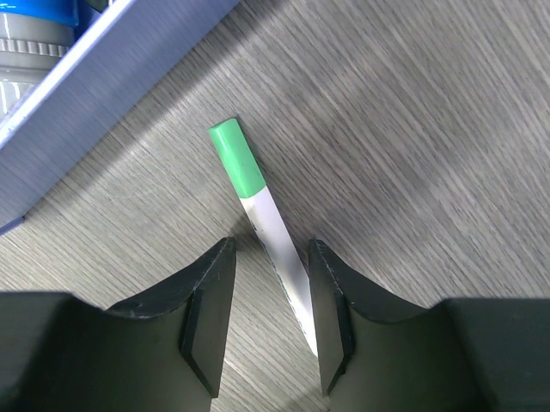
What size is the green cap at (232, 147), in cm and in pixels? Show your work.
Physical span ≈ 3.0 cm
Edge pixels: (221, 122), (254, 194)
Apparent span = √((254 − 221)² + (194 − 122)²) = 79 px
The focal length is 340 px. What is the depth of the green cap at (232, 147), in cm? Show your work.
Distance from the camera = focal length × physical span / apparent span = 340 × 3.0 / 79 = 12.9 cm
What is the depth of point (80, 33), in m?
0.113
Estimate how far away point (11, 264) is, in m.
0.162
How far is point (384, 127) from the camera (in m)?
0.133
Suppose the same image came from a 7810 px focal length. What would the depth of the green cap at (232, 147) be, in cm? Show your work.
Distance from the camera = focal length × physical span / apparent span = 7810 × 3.0 / 79 = 296.6 cm
